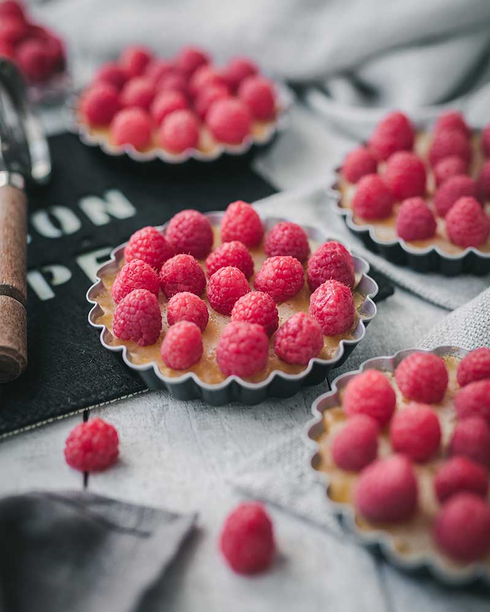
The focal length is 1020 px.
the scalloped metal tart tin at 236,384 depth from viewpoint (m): 0.39
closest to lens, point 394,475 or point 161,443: point 394,475
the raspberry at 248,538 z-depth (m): 0.34
